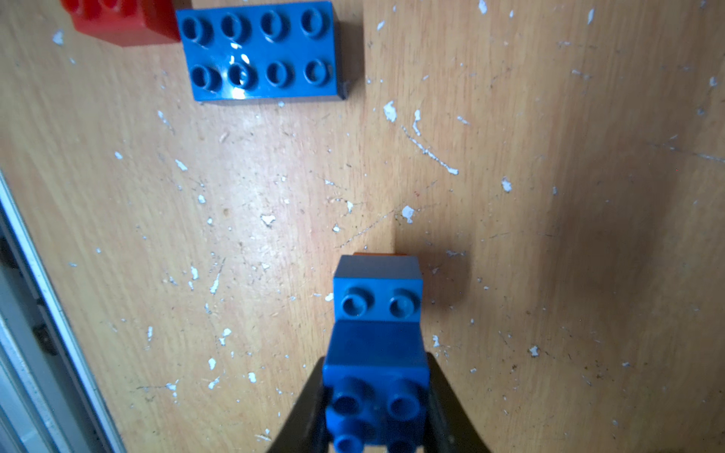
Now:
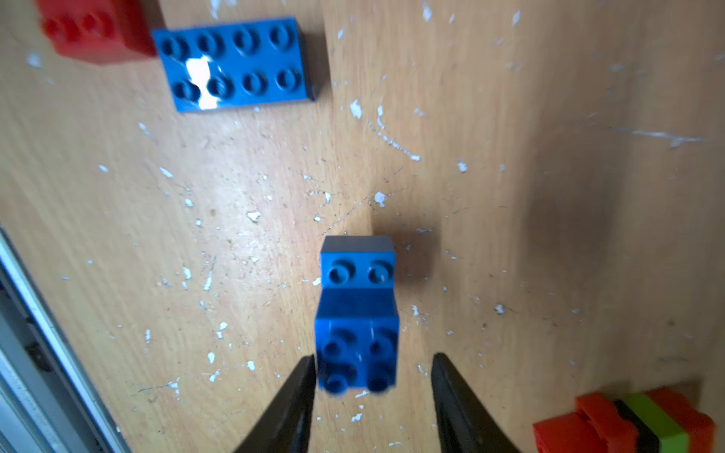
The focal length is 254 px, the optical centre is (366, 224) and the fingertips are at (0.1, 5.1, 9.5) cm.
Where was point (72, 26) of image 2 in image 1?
[92, 2]
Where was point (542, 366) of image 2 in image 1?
[577, 421]
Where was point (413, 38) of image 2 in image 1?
[463, 34]
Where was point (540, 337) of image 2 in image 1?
[579, 389]
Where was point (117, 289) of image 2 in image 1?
[123, 282]
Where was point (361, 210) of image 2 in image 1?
[386, 225]
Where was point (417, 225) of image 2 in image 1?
[447, 246]
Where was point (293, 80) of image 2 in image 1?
[323, 74]
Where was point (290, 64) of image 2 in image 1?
[321, 55]
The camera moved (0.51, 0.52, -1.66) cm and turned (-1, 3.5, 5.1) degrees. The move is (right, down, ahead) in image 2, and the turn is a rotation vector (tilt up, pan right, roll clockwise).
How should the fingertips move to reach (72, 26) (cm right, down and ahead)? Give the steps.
Match in image 1: (92, 2)
Lens distortion: small
Without the rotation = (92, 2) rotated by (1, -3.5, -5.1) degrees = (30, 5)
Parallax in x = 30 − 72 = -42 px
Pixels from centre = 30 − 366 = -336 px
Depth = (focal length × move right − pixels from centre × move ahead) ÷ parallax = (254 × 0.51 − (-336) × (-1.66)) ÷ (-42) = (129.54 − 557.76) ÷ (-42) = -428.22 ÷ (-42) = 10.2 cm
Right of the camera ≈ -11.9 cm
Down from the camera ≈ -7.4 cm
Offset = (right, down, depth) − fingertips = (-11.9, -7.4, 10.2) − (0.1, 5.1, 9.5) = (-12.0, -12.5, 0.7) cm
Between the fingers? no
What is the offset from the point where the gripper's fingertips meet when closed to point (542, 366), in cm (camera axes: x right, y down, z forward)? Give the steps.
Match in image 1: (577, 421)
Lens distortion: small
Without the rotation = (577, 421) rotated by (1, -3.5, -5.1) degrees = (565, 387)
Parallax in x = 565 − 542 = 23 px
Pixels from centre = 565 − 366 = 199 px
Depth = (focal length × move right − pixels from centre × move ahead) ÷ parallax = (254 × 0.51 − 199 × (-1.66)) ÷ 23 = (129.54 − (-330.34)) ÷ 23 = 459.88 ÷ 23 = 20.0 cm
Right of the camera ≈ 13.8 cm
Down from the camera ≈ 10.4 cm
Offset = (right, down, depth) − fingertips = (13.8, 10.4, 20.0) − (0.1, 5.1, 9.5) = (13.7, 5.3, 10.5) cm
Between the fingers? no
